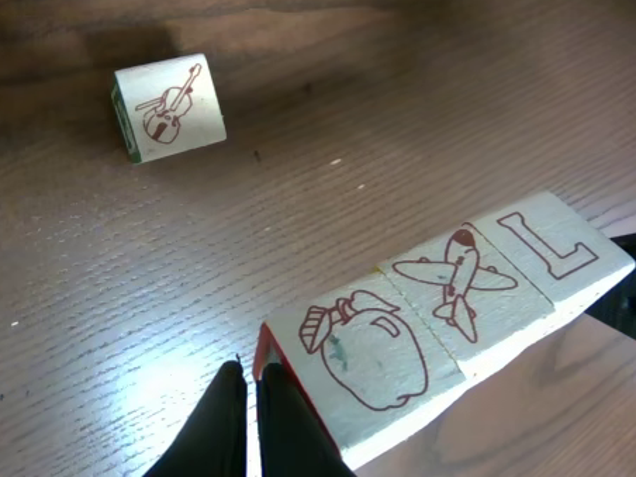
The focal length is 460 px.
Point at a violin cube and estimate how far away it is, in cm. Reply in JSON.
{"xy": [169, 107], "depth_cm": 14.9}
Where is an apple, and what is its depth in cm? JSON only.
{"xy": [377, 358], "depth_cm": 8.8}
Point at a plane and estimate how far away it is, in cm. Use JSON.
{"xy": [455, 283], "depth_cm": 10.0}
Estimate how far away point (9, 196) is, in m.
0.161
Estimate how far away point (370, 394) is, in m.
0.084
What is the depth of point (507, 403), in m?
0.263
